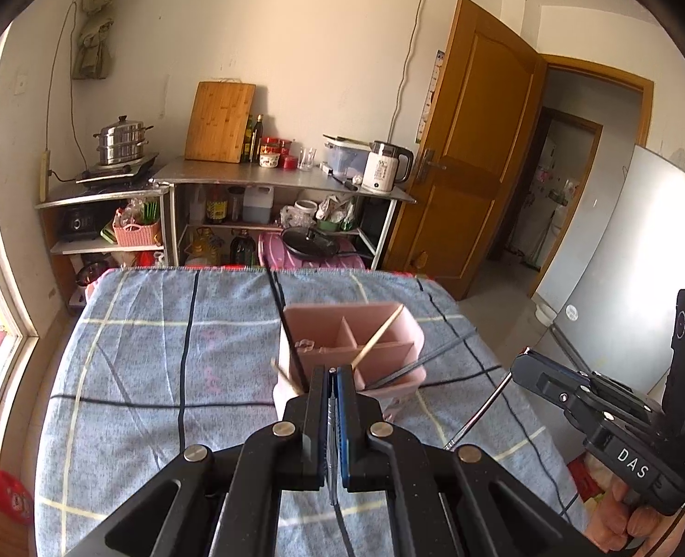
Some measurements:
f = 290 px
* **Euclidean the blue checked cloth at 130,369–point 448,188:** 5.2 feet
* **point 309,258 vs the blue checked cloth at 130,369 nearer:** the blue checked cloth at 130,369
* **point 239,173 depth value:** 3.8 feet
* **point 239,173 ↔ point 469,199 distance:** 4.2 feet
